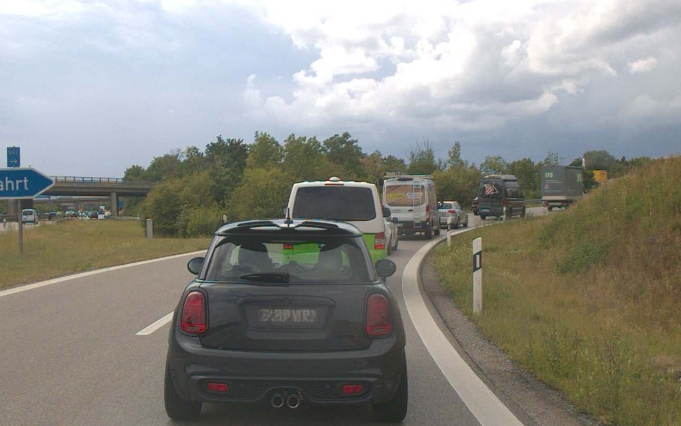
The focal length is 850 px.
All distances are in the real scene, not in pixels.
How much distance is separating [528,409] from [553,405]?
2.13ft

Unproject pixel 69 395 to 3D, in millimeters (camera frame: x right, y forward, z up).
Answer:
(-2219, 6859, -1426)

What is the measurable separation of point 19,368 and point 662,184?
1855cm

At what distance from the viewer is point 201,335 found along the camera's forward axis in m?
5.71

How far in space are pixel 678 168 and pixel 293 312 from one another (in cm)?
2103

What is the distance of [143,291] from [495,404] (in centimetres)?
954

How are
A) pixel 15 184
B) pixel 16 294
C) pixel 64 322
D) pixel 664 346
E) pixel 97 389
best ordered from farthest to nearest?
pixel 15 184 → pixel 16 294 → pixel 64 322 → pixel 664 346 → pixel 97 389

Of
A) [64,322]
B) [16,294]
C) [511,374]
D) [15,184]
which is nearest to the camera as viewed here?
[511,374]

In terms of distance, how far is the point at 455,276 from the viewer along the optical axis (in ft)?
58.9

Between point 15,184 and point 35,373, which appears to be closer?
point 35,373

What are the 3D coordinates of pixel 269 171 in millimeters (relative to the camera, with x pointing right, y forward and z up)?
(-5580, 66840, 3125)

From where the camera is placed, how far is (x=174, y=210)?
5979 cm

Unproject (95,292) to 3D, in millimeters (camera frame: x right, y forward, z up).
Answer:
(-4294, 14689, -1336)

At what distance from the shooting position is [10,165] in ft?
90.3

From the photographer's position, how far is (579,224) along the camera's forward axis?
25.6 metres

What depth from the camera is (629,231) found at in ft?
67.6

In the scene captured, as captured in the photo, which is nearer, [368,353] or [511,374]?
[368,353]

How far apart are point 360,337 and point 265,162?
68285mm

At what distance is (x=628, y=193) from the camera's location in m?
24.2

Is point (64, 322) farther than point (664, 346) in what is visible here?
Yes

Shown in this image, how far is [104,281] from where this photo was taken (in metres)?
16.8

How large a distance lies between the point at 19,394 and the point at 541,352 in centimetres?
496

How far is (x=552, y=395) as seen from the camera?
757cm
